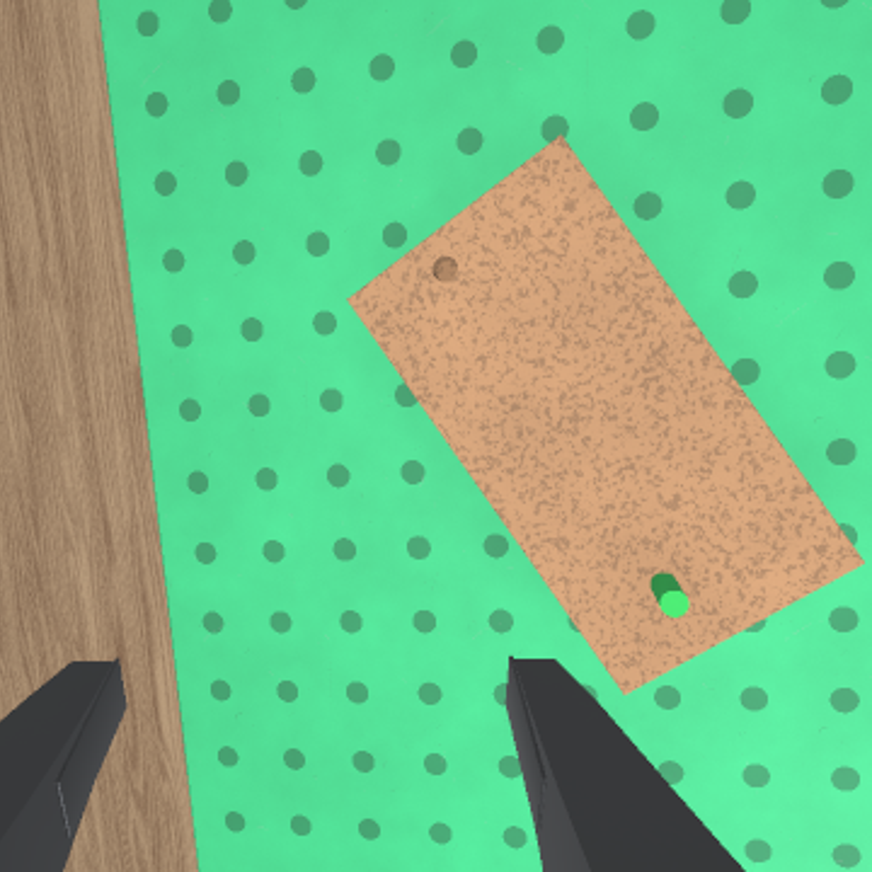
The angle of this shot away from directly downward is 10 deg.
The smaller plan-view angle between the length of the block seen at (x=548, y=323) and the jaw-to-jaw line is 54 deg.
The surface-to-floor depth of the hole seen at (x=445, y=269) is 1.6 cm.
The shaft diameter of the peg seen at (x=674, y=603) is 1.1 cm.
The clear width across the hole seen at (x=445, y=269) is 1.1 cm.
